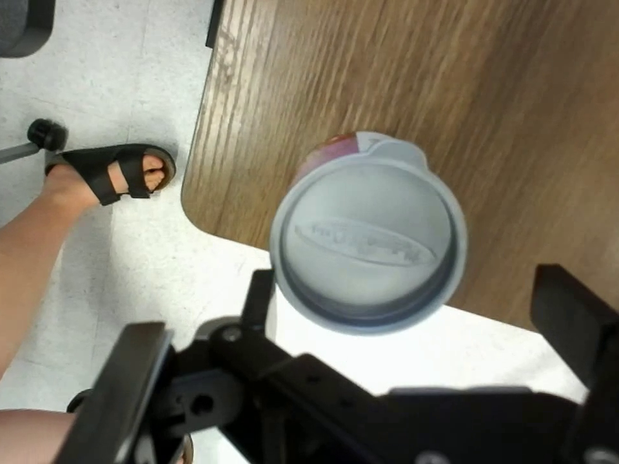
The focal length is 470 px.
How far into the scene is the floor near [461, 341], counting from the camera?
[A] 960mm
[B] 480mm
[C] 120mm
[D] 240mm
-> [A]
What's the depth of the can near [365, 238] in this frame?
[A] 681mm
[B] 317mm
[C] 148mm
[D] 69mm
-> [C]
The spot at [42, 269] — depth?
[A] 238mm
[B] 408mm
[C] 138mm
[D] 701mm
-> [D]
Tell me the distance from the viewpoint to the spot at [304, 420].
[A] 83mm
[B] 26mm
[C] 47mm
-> [A]
